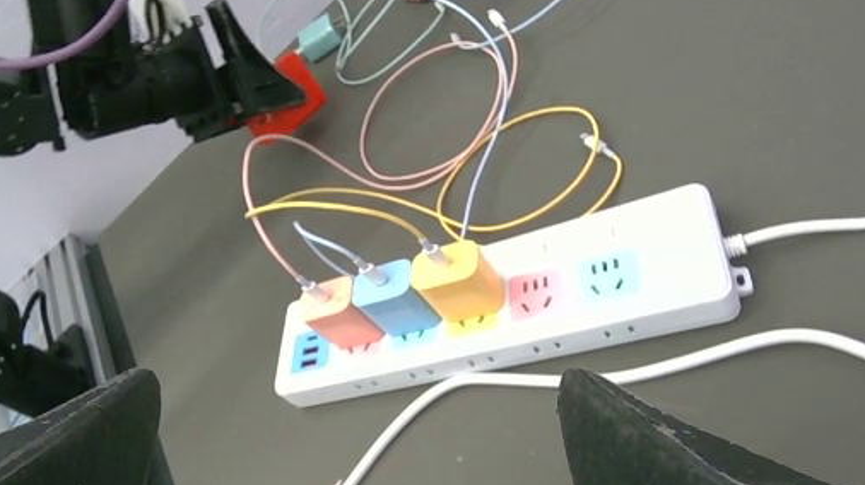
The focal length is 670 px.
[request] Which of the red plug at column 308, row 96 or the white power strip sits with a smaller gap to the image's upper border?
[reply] the red plug
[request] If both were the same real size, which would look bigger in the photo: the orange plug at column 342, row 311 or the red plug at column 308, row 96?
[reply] the orange plug
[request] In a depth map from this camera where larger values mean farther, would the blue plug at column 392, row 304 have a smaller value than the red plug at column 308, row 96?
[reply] yes
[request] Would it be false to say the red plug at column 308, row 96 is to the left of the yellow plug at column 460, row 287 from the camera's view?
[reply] no
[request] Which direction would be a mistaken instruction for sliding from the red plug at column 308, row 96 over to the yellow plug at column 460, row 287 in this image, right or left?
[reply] left
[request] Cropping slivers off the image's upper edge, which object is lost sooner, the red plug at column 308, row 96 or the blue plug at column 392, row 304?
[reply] the red plug
